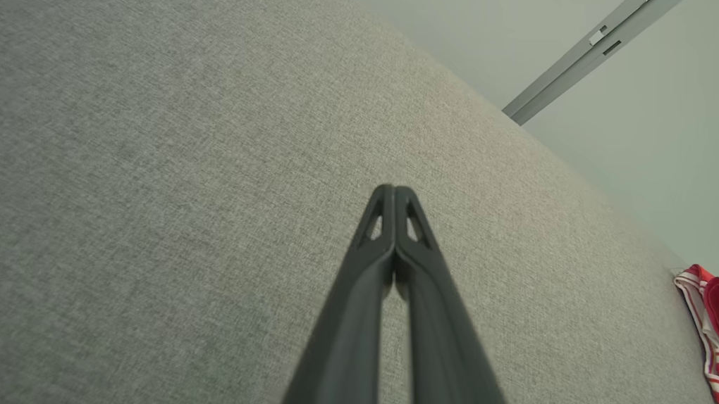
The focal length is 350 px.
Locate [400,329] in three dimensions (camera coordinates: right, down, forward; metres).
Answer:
(0.020, 0.064, 0.177)

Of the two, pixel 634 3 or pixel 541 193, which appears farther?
pixel 634 3

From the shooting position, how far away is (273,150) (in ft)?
0.61

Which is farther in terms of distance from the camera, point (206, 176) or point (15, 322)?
point (206, 176)

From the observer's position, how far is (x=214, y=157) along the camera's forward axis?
16.9cm

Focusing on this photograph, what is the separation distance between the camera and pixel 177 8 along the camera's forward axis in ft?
0.68

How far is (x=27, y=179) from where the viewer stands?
129 mm

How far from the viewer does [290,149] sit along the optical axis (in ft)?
0.64

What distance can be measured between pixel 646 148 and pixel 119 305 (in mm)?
930

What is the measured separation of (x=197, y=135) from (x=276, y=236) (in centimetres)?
6.2

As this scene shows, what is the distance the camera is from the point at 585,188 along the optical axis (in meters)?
0.41

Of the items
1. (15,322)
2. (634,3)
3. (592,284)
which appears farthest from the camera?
(634,3)

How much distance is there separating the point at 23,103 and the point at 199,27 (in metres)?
0.10

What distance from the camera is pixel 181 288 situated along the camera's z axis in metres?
0.14

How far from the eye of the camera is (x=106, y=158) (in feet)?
0.47

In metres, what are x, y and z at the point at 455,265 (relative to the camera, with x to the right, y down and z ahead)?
(0.059, 0.040, 0.215)

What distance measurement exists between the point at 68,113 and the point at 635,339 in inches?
16.14

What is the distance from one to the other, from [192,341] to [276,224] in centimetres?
5.8

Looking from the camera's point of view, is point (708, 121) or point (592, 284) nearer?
point (592, 284)

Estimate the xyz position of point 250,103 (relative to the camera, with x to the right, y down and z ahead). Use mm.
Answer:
(-61, -54, 196)

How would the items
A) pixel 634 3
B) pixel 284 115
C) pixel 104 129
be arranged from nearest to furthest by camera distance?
pixel 104 129 → pixel 284 115 → pixel 634 3

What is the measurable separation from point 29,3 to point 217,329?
7.02 inches

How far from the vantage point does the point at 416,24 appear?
623 mm
